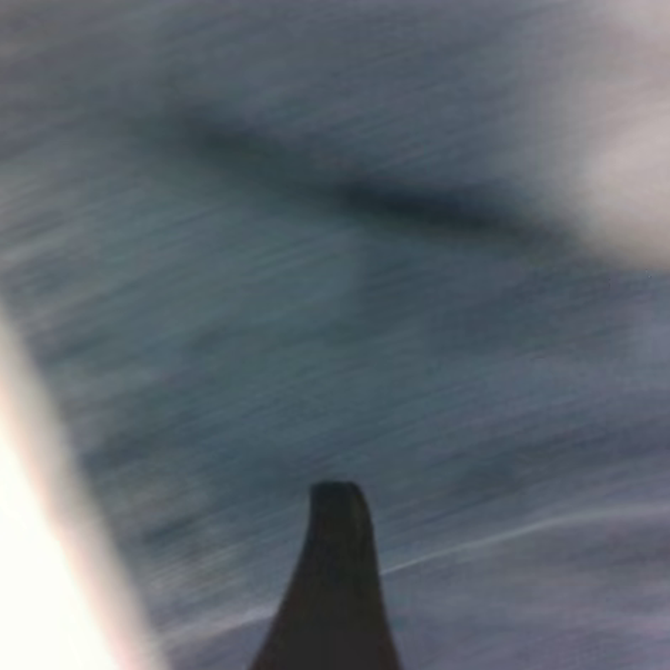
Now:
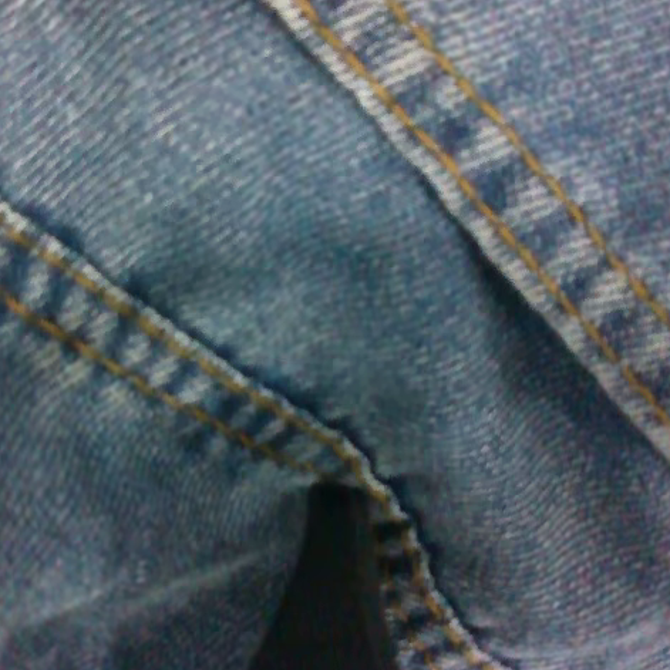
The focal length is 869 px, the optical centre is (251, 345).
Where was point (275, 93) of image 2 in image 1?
out of view
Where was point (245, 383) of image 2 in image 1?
out of view
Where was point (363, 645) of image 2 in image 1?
on the gripper
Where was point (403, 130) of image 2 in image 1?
out of view
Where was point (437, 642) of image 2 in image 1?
out of view
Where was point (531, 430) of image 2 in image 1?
out of view
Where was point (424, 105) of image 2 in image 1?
out of view
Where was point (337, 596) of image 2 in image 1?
on the gripper
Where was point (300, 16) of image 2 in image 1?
out of view
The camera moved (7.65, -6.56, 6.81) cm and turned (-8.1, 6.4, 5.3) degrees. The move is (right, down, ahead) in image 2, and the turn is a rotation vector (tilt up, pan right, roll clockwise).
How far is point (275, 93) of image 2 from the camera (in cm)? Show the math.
Match in image 1: out of view, so can't triangulate
Estimated depth ~ 10.1 cm
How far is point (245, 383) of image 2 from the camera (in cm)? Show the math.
Match in image 1: out of view, so can't triangulate
Estimated depth ~ 10.5 cm
